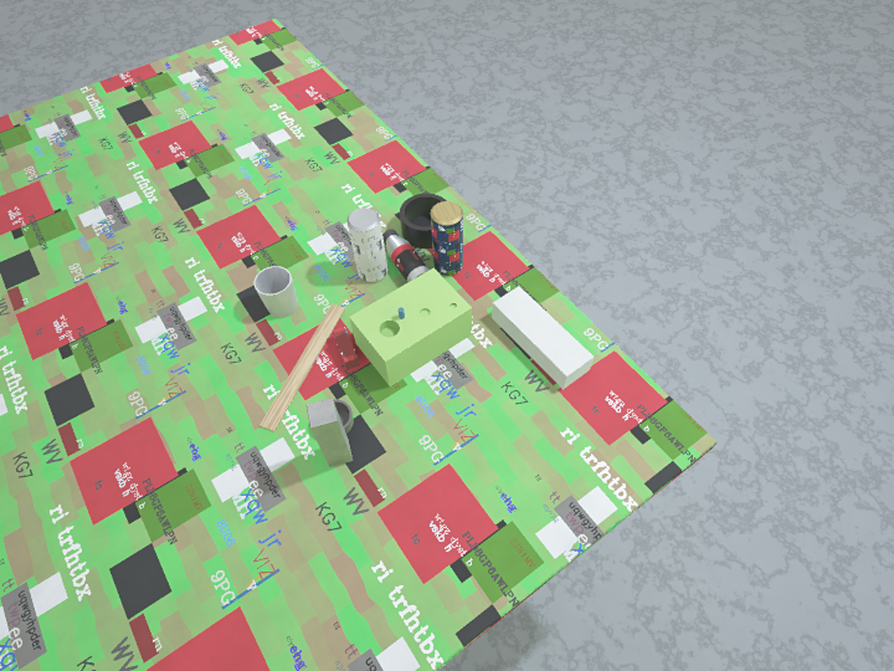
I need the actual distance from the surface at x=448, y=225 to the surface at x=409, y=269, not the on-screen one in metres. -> 0.113
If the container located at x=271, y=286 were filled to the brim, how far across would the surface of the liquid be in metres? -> 0.056
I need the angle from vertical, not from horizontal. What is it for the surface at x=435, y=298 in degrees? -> 90
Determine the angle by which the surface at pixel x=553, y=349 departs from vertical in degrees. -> 89
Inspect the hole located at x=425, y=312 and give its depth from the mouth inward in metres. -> 0.004
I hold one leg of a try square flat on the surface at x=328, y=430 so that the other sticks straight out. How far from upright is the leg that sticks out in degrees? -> 90
